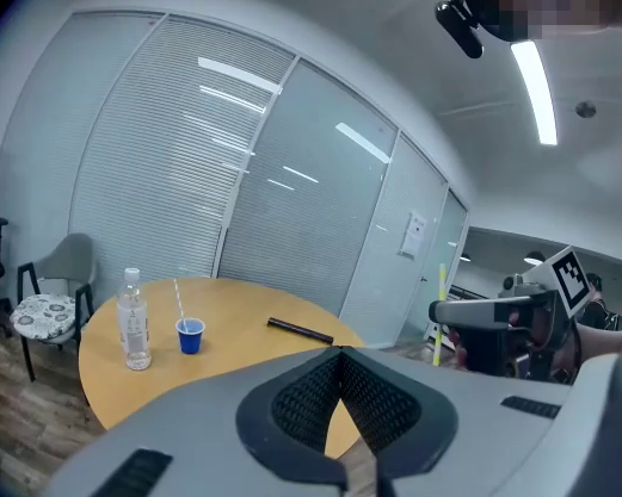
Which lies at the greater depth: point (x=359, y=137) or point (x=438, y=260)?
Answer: Point (x=438, y=260).
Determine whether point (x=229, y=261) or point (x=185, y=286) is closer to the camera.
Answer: Point (x=185, y=286).
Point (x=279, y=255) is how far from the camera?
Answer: About 1.28 metres.
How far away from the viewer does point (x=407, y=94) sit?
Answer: About 1.44 metres.
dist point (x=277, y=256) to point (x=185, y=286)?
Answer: About 0.63 metres.
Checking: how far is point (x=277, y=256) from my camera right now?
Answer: About 1.28 metres.
